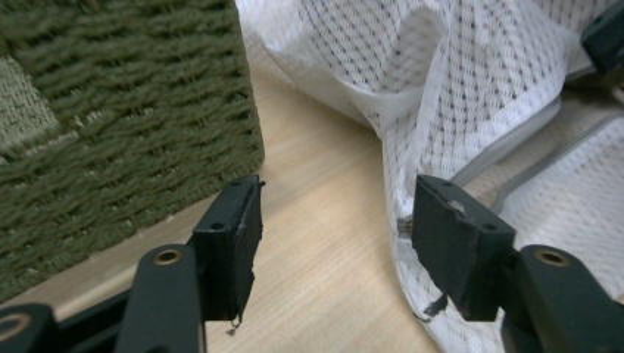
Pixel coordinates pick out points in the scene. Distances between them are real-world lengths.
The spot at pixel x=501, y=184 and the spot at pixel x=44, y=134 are 238 mm apart.
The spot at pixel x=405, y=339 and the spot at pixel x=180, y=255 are 114 mm apart.
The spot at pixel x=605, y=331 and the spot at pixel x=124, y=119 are 160 mm apart.
